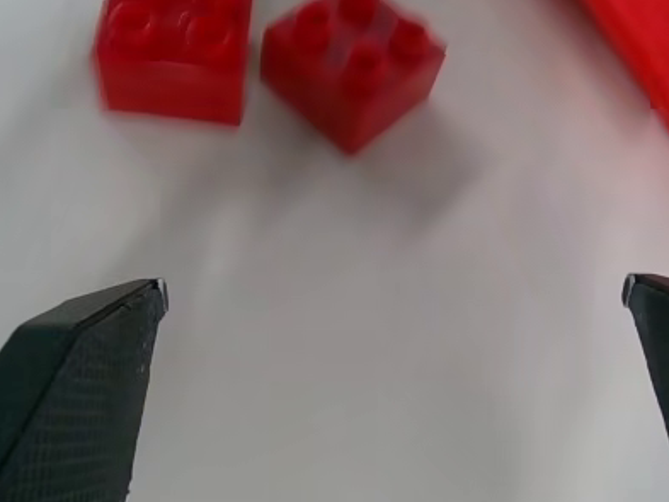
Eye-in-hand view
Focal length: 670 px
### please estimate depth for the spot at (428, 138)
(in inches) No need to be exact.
roughly 7 inches

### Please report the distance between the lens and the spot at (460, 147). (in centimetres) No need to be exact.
roughly 17 centimetres

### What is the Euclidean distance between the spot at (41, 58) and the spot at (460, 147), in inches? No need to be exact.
roughly 4 inches

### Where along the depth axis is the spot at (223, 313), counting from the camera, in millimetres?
roughly 144 millimetres

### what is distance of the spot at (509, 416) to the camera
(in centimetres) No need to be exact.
roughly 14 centimetres

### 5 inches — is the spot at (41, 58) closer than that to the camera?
no

